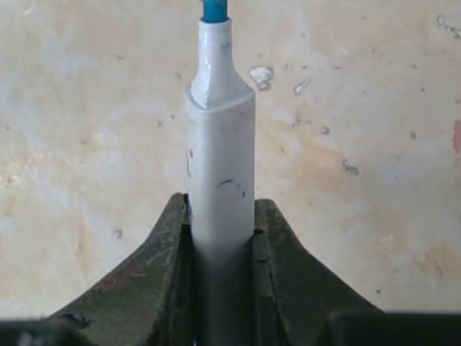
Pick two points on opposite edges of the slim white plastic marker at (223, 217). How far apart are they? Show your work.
Actual size ≈ 1.2 cm
Edges: (190, 217), (253, 217)
Size in the image = 253 − 190 = 63 px
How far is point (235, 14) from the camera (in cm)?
20.6
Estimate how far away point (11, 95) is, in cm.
25.8
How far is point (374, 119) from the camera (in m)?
0.19
